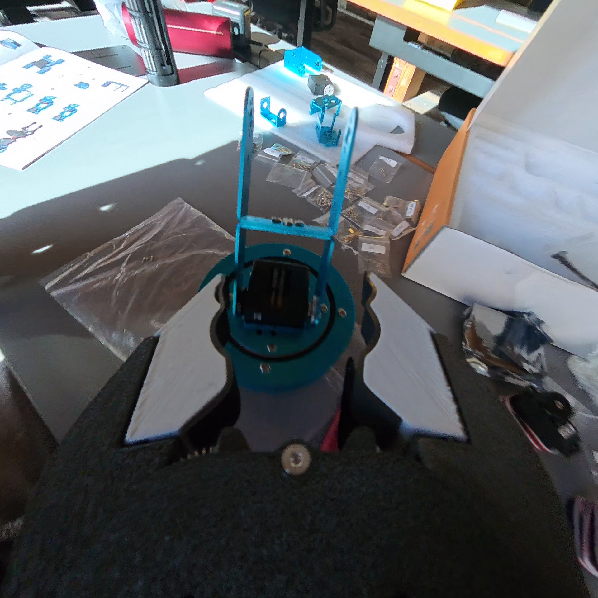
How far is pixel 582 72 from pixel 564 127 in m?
0.074

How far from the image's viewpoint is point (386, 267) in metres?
0.317

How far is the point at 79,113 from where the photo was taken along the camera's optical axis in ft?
1.285

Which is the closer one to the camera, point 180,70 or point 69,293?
point 69,293

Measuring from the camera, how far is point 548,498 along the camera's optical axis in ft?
0.161

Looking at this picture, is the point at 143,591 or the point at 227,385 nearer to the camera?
the point at 143,591

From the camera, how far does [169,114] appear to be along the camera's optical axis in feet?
1.385

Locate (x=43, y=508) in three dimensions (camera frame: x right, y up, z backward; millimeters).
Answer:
(-49, -40, -48)

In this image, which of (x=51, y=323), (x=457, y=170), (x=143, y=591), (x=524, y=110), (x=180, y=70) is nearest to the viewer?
(x=143, y=591)

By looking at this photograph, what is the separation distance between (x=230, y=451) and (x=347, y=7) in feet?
16.023

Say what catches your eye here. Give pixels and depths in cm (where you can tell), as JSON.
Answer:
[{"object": "clear plastic bag", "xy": [129, 275]}, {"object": "tall blue U-bracket", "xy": [339, 181], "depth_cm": 13.9}, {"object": "loose servo", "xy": [546, 424], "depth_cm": 20.9}, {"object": "black servo", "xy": [275, 291], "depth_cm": 16.6}]

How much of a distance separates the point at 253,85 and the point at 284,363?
0.571 metres

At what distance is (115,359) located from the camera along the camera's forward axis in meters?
0.227

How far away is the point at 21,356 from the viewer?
0.718ft

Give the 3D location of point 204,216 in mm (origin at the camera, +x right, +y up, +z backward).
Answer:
(-121, 106, -320)

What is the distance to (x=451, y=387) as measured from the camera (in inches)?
2.77

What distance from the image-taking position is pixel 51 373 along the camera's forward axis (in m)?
0.215

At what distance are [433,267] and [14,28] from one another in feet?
2.899
